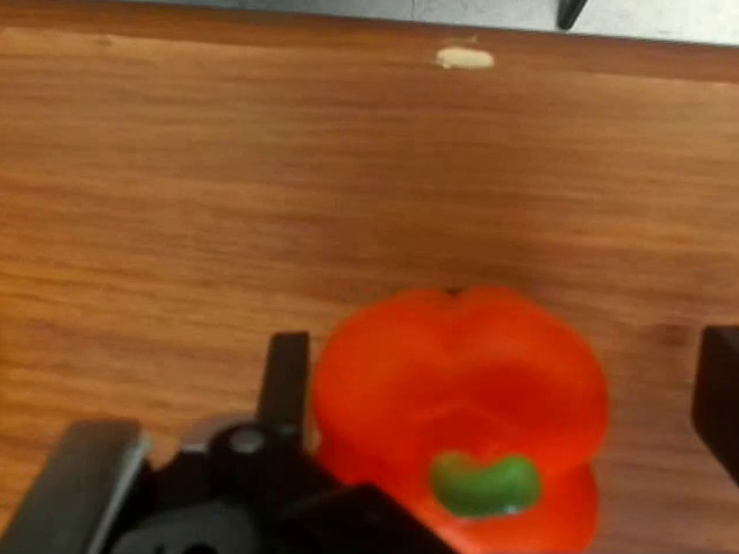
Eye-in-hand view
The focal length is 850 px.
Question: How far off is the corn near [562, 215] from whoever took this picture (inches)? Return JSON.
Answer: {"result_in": null}

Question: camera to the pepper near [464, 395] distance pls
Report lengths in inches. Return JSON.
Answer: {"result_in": 5.4}

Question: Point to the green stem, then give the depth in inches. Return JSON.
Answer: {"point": [486, 484], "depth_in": 5.1}

